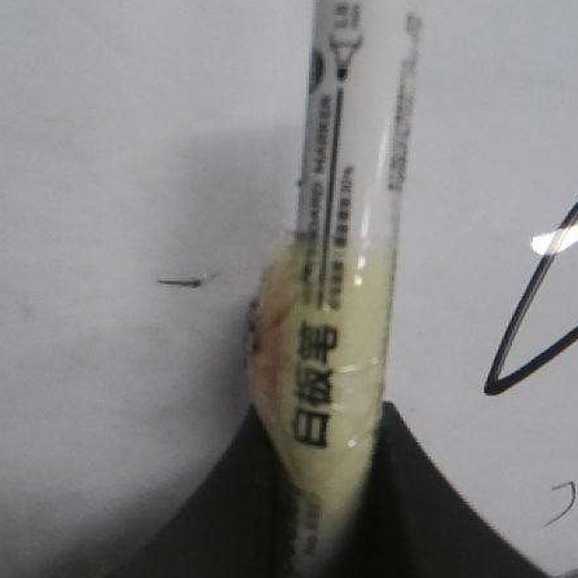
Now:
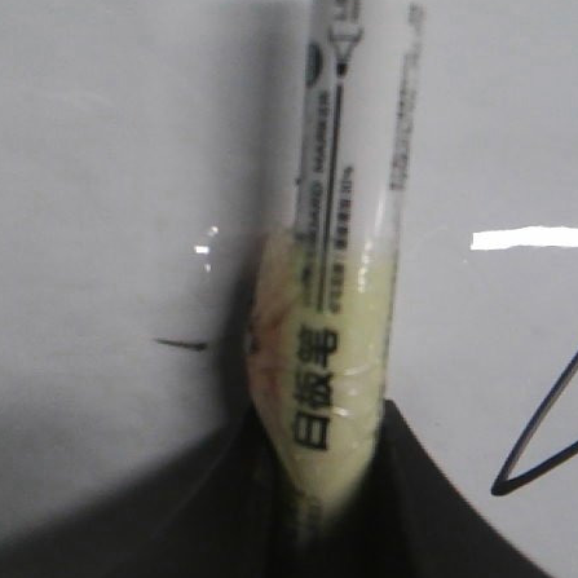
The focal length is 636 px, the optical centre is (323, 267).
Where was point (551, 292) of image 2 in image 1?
[506, 202]
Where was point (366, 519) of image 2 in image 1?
on the gripper
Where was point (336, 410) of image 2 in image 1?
moved
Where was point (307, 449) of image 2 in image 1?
moved
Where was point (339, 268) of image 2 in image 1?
moved
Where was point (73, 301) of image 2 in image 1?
[89, 255]
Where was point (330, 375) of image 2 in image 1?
moved
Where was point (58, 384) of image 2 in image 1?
[88, 324]
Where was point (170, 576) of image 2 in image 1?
on the gripper
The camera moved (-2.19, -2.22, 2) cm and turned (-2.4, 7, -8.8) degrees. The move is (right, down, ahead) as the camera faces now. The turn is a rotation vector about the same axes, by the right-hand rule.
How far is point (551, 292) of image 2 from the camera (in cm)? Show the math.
Same point in image 1: (506, 202)
Lens distortion: small
Corrected for the turn = (506, 202) rotated by (2.4, -7, 8.8) degrees = (435, 199)
Parallax in x = 435 - 551 = -116 px
Pixels from centre = 435 - 323 = 112 px
Depth = (focal length * move right - pixels from centre * move ahead) / parallax = (636 * (-2.19) - 112 * 2) / (-116) = (-1392.84 - 224) / (-116) = -1616.84 / (-116) = 13.9 cm
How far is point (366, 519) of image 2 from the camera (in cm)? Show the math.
Same point in image 1: it moves with the camera, so can't triangulate
Estimated depth ~ 9.6 cm
